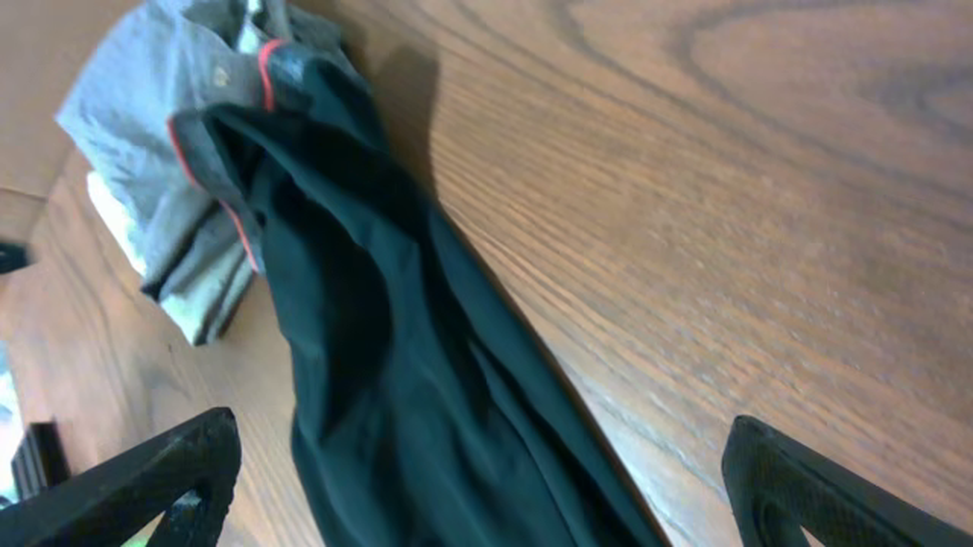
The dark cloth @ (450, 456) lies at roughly two hundred eighty-five millimetres from the camera.
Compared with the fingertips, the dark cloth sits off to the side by nineteen millimetres left.
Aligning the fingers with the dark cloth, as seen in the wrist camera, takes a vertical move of one hundred forty-five millimetres down.
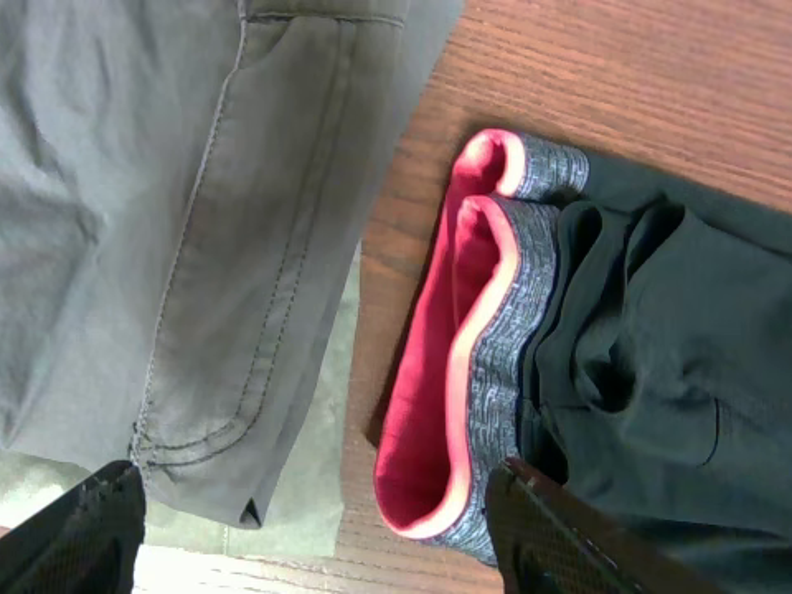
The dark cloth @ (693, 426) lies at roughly two hundred forty millimetres from the camera.
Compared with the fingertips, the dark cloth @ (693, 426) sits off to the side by one hundred seventy-one millimetres right.
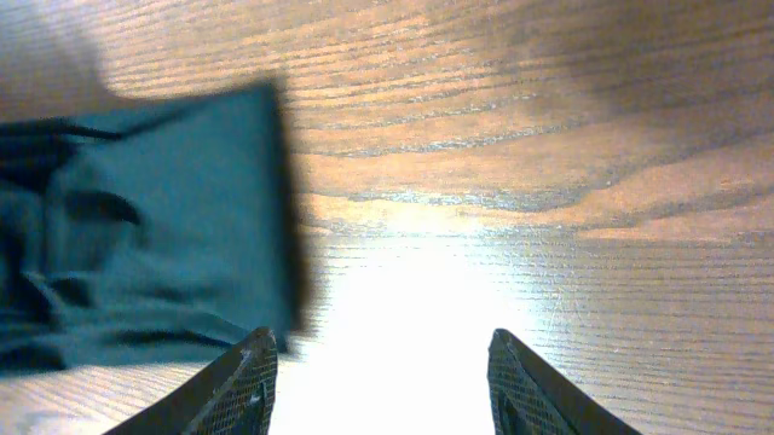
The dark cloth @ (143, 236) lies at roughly two hundred ninety-eight millimetres from the camera.
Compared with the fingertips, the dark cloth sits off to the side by one hundred eighty-five millimetres left.
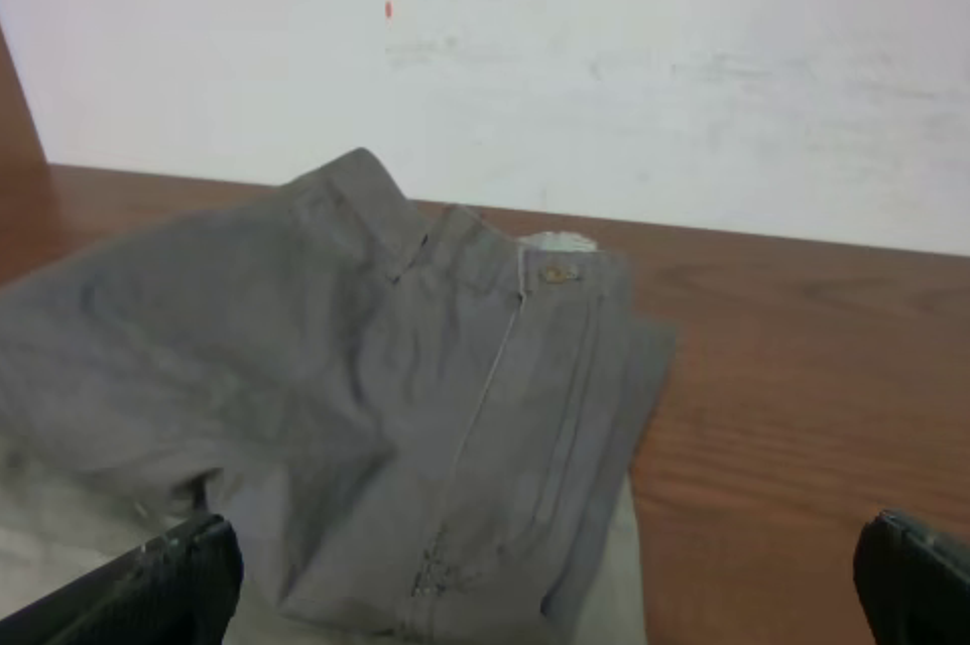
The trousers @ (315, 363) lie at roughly three hundred sixteen millimetres from the camera.
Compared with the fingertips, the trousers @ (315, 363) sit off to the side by one hundred fourteen millimetres left.
